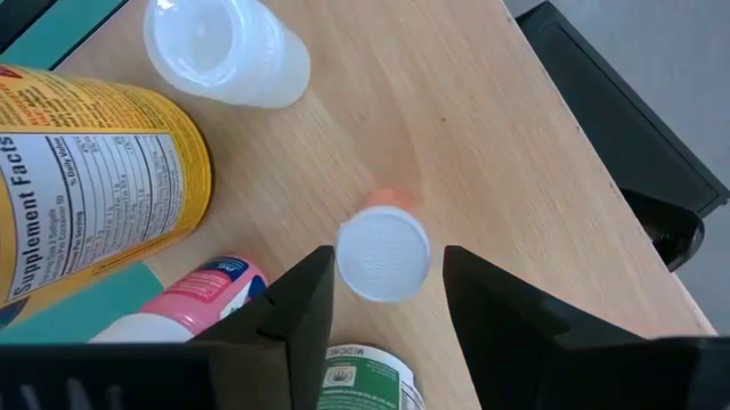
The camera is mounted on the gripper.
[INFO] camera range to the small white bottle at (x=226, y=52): 98 mm
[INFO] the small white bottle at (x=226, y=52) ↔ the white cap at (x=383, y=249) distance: 66 mm
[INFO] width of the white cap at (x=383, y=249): 23 mm
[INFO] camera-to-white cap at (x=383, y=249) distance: 94 mm
